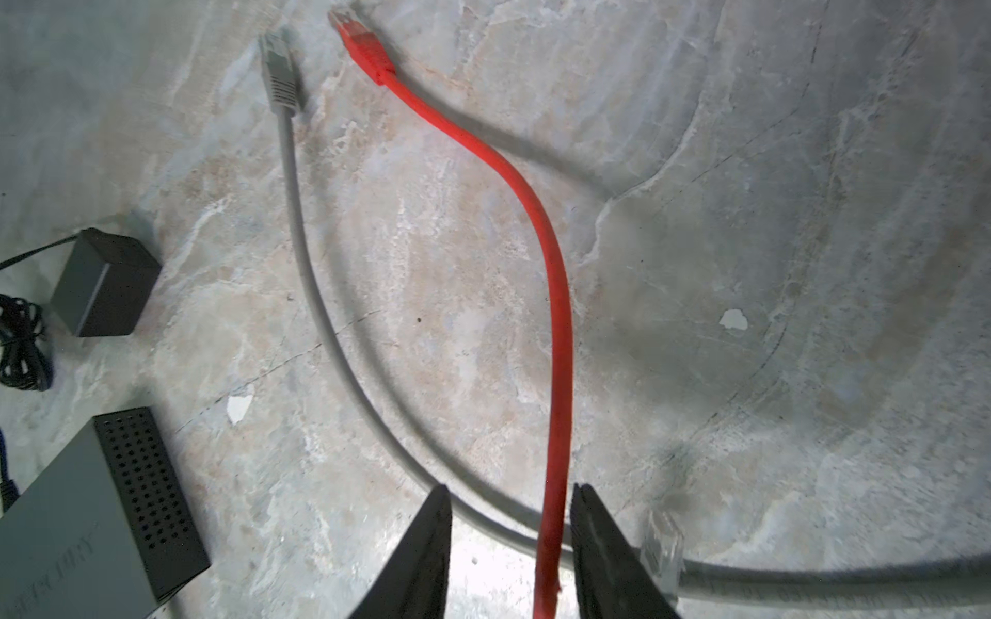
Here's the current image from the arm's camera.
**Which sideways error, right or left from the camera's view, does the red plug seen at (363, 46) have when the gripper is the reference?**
left

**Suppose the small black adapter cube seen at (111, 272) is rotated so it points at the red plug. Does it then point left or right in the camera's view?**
right

